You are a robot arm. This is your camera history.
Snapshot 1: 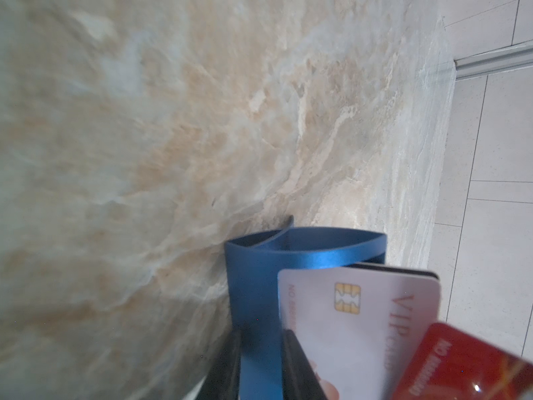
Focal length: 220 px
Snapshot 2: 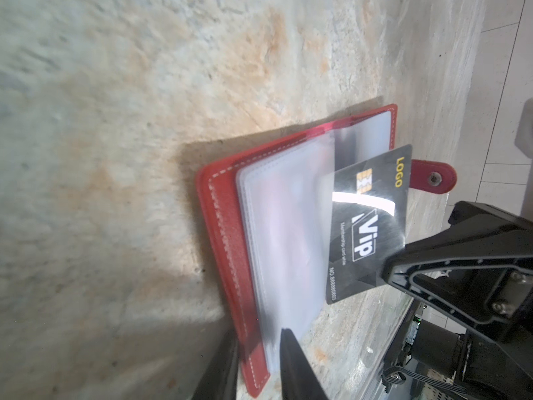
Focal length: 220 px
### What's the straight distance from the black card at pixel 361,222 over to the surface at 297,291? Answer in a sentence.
The distance is about 5.5 centimetres.

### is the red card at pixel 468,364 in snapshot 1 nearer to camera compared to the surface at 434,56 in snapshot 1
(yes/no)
Yes

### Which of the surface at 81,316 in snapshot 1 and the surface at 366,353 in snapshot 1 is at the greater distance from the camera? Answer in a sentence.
The more distant is the surface at 366,353 in snapshot 1.

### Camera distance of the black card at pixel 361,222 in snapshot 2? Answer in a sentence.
It's about 13.2 centimetres away.

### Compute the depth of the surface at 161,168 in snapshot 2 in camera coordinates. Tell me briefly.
6.1 centimetres or so.

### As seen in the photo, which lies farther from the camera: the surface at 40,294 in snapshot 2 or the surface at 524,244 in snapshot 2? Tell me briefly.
Farther: the surface at 524,244 in snapshot 2

